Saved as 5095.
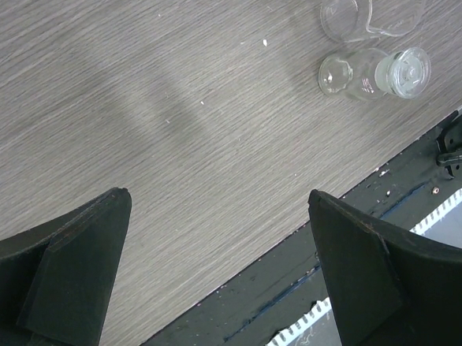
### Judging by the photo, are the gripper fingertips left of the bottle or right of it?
left

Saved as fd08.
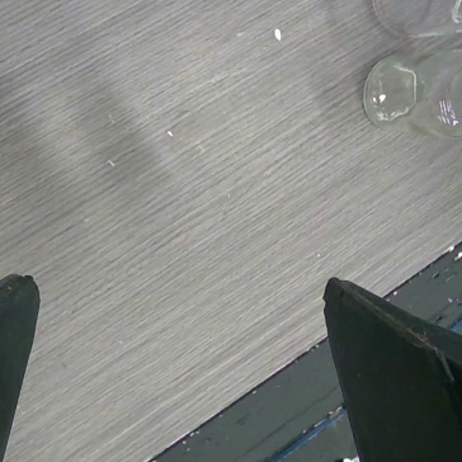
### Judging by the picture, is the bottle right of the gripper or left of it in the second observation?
right

